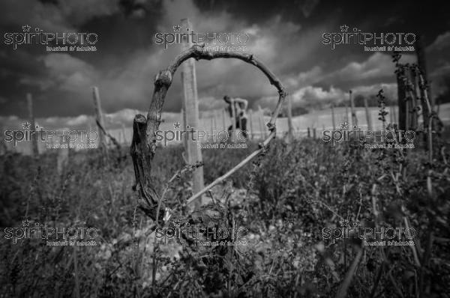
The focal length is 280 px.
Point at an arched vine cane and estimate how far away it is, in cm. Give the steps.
Location: (154, 120)
Edge pixels: (133, 188), (250, 55)
Apparent size = sqrt((250 - 133)**2 + (188 - 55)**2) = 177 px
Actual size ~ 62.5 cm
Depth = focal length * actual size / apparent size = 280 * 62.5 / 177 = 98.9 cm
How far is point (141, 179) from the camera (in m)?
1.017
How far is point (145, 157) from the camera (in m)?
0.997
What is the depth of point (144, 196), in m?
1.035
